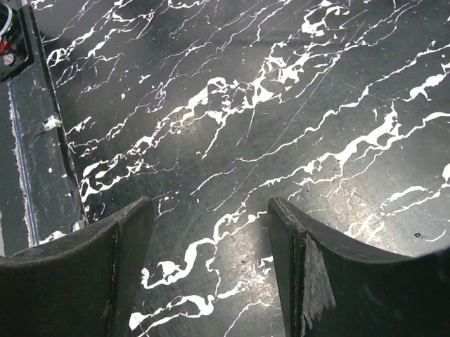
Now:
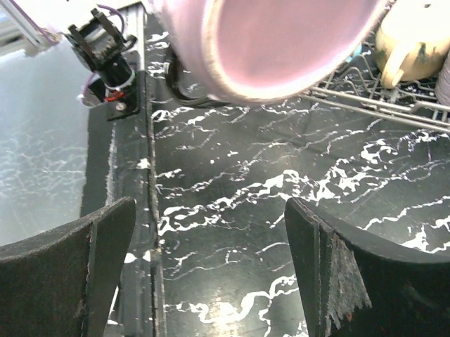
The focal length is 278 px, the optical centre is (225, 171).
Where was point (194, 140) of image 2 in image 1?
[99, 76]
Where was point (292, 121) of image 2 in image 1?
[209, 11]
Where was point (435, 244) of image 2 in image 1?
[411, 123]
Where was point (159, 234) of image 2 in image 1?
[83, 200]
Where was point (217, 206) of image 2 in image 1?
[138, 149]
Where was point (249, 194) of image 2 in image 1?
[171, 124]
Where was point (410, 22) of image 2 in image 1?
out of view
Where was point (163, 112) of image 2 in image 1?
[58, 52]
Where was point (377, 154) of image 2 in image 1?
[323, 22]
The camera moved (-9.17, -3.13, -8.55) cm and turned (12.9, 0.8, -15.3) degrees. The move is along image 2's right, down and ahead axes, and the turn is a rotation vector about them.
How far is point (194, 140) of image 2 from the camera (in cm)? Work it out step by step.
Same point in image 1: (99, 76)
Lens distortion: small
With the camera's turn undone = (99, 76) rotated by (-12.9, -0.8, 15.3) degrees = (122, 113)
Disparity in x = 122 - 194 = -72 px
Pixels from centre = 122 - 225 = -103 px
Depth = (focal length * move right - pixels from centre * move ahead) / disparity = (278 * (-9.17) - (-103) * (-8.55)) / (-72) = (-2549.26 - 880.65) / (-72) = -3429.91 / (-72) = 47.6 cm
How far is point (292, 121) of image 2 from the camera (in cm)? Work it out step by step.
Same point in image 1: (209, 11)
Lens distortion: small
With the camera's turn undone = (209, 11) rotated by (-12.9, -0.8, 15.3) degrees = (238, 86)
Disparity in x = 238 - 292 = -54 px
Pixels from centre = 238 - 225 = 13 px
Depth = (focal length * move right - pixels from centre * move ahead) / disparity = (278 * (-9.17) - 13 * (-8.55)) / (-54) = (-2549.26 - (-111.15)) / (-54) = -2438.11 / (-54) = 45.2 cm
